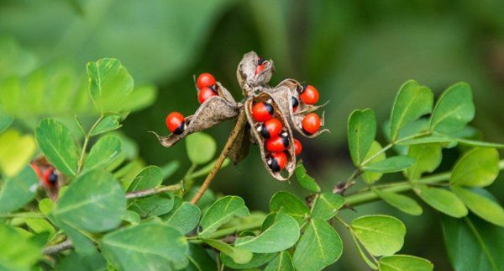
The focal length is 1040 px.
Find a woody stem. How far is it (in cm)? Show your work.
Pixel: (222, 156)
Edge pixels: (194, 204), (244, 111)
Apparent size = √((244 - 194)² + (204 - 111)²) = 106 px
Physical size ≈ 3.1 cm
Distance from the camera = focal length · physical size / apparent size = 1040 · 3.1 / 106 = 30.4 cm
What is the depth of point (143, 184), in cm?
30.4
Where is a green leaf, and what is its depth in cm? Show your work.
Pixel: (92, 202)
Edge pixels: (53, 213), (123, 193)
Apparent size = √((123 - 53)² + (213 - 193)²) = 73 px
Physical size ≈ 1.8 cm
Distance from the camera = focal length · physical size / apparent size = 1040 · 1.8 / 73 = 25.6 cm
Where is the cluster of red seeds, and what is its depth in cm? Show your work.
Pixel: (273, 135)
Edge pixels: (259, 102), (285, 166)
Apparent size = √((285 - 259)² + (166 - 102)²) = 69 px
Physical size ≈ 2.0 cm
Distance from the camera = focal length · physical size / apparent size = 1040 · 2.0 / 69 = 30.1 cm
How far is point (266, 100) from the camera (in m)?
0.303
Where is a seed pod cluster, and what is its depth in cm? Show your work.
Pixel: (257, 113)
Edge pixels: (168, 116), (322, 123)
Apparent size = √((322 - 168)² + (123 - 116)²) = 154 px
Physical size ≈ 4.5 cm
Distance from the camera = focal length · physical size / apparent size = 1040 · 4.5 / 154 = 30.4 cm
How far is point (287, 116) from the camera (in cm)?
30.3
